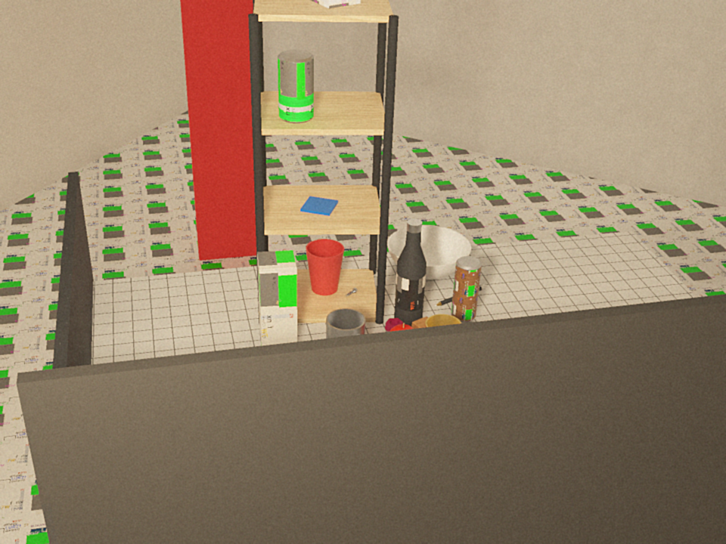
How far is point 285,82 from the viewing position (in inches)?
66.35

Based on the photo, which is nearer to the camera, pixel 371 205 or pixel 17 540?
pixel 371 205

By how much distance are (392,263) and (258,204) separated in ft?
1.560

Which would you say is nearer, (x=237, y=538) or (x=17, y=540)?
(x=237, y=538)

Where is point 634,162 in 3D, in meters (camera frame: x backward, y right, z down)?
(-4.648, 1.356, -0.547)

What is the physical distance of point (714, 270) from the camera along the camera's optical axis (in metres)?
4.009

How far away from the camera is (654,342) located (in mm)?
1219

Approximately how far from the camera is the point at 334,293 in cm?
200.7

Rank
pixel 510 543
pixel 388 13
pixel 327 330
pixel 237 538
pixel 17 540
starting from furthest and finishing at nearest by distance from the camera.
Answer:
pixel 17 540 → pixel 327 330 → pixel 388 13 → pixel 510 543 → pixel 237 538

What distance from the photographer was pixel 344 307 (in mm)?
1962

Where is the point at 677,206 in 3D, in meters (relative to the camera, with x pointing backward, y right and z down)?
(-4.527, 1.531, -0.319)

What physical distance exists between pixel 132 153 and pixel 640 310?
13.324ft

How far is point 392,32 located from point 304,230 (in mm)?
424

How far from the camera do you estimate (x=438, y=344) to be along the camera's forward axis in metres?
1.136

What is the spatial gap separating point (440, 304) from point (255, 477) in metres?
0.886

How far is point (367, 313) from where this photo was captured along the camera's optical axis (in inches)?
76.58

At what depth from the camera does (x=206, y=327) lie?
1.902 m
